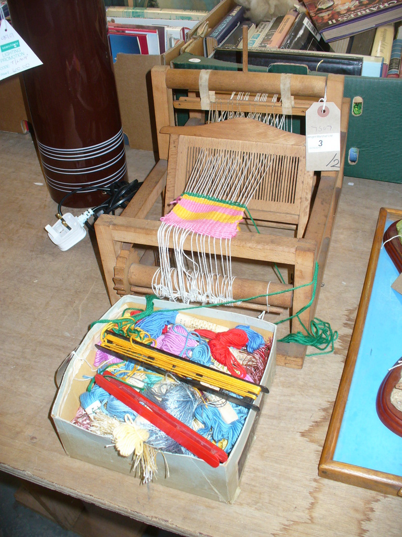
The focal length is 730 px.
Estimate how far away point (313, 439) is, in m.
0.90
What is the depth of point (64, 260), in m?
1.19
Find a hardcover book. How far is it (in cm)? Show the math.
Position in the image: (305, 60)
Endpoints: (214, 53), (381, 66)
Size in the image = √((381 − 214)² + (66 − 53)²) = 168 px
True size ≈ 27.5 cm
Distance = focal length × true size ÷ size in the image = 730 × 27.5 ÷ 168 = 119.5 cm
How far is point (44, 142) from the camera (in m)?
1.20
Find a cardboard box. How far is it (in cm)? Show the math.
Position in the image: (176, 464)
Endpoints: (59, 390), (252, 437)
Size in the image = √((252 − 59)² + (437 − 390)²) = 199 px
True size ≈ 23.1 cm
Distance = focal length × true size ÷ size in the image = 730 × 23.1 ÷ 199 = 84.7 cm
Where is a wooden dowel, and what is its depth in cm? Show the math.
Position in the image: (239, 287)
Endpoints: (128, 276), (292, 297)
Size in the image = √((292 − 128)² + (297 − 276)²) = 165 px
True size ≈ 21.2 cm
Distance = focal length × true size ÷ size in the image = 730 × 21.2 ÷ 165 = 93.8 cm
